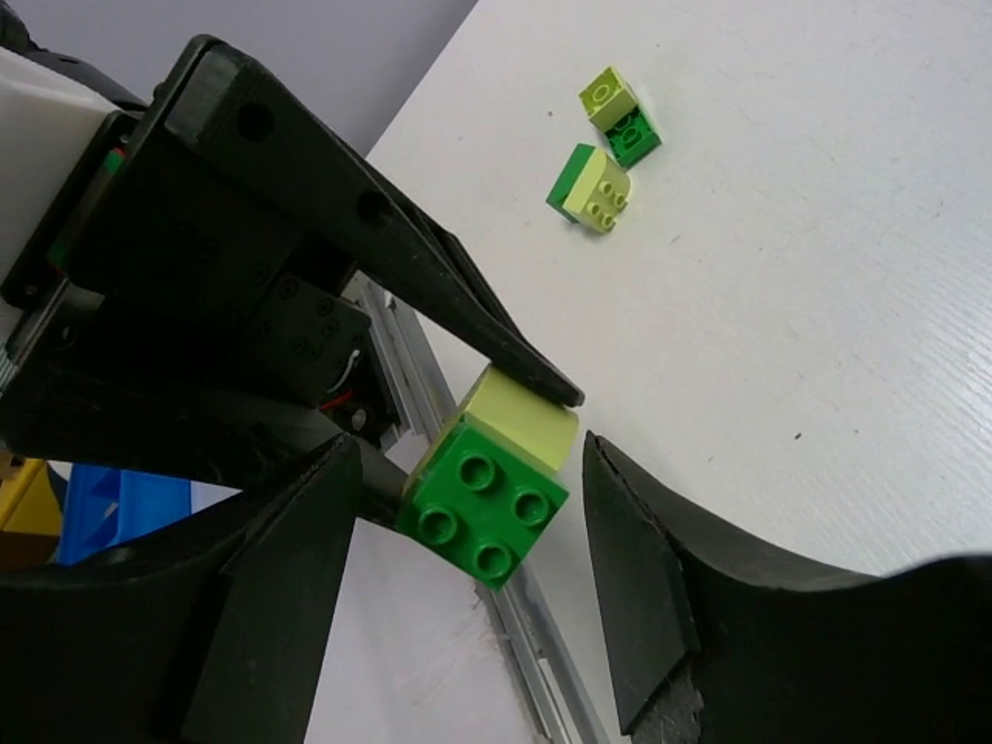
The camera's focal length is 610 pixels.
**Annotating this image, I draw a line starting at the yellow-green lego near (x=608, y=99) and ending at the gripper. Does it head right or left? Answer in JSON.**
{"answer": "left"}

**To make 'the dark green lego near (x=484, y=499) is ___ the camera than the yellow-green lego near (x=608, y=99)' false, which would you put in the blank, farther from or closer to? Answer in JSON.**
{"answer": "farther from"}

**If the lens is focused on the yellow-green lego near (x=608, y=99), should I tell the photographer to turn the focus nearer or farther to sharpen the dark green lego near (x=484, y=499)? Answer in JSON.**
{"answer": "nearer"}

